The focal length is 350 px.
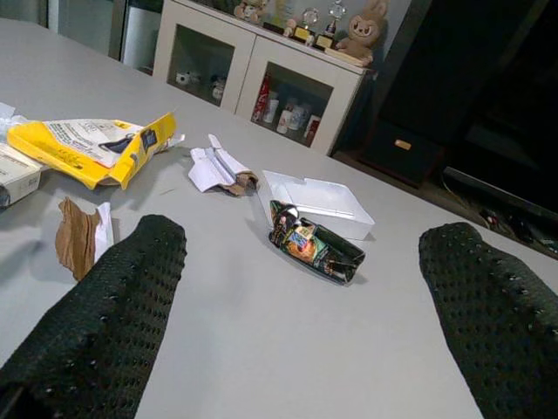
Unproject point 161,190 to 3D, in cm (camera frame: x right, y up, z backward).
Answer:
(-14.1, 1.9, -42.2)

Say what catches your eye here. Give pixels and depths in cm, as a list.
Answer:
- white box (318, 201): 47.3 cm

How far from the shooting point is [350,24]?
4.127ft

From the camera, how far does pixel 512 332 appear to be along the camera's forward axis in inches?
2.59

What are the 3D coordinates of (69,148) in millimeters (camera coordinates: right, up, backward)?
(-221, 61, -371)

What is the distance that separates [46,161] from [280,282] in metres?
0.252

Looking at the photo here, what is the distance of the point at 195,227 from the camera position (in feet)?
1.249

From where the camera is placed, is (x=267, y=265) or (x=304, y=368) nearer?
(x=304, y=368)

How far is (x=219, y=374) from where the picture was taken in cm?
24.2

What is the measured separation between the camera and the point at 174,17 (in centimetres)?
117.6

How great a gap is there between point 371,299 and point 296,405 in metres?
0.162

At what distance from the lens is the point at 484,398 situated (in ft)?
0.241

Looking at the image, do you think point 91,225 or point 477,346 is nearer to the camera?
point 477,346

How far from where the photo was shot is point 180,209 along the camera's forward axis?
0.401m

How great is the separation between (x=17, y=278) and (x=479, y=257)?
0.296 meters

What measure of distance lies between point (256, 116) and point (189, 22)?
374mm

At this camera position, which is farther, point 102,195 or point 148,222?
point 102,195

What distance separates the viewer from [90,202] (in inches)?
14.10
